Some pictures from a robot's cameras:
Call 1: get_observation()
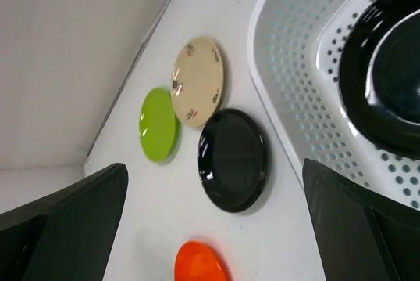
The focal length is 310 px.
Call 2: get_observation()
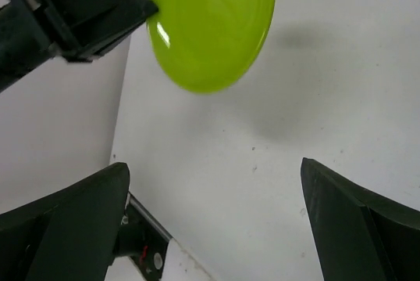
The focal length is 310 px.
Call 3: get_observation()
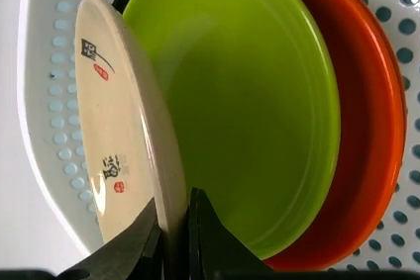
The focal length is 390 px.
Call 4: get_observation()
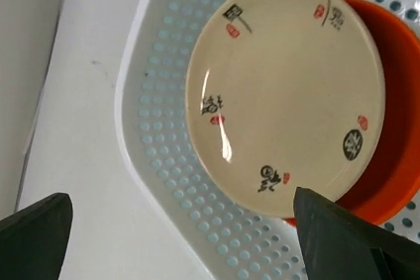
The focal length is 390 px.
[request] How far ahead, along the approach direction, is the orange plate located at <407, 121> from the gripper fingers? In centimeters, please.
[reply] 6.7 cm.
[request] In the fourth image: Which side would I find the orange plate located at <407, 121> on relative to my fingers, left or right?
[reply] Right.
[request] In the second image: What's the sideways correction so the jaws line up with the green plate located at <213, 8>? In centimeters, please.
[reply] 0.4 cm to the left.
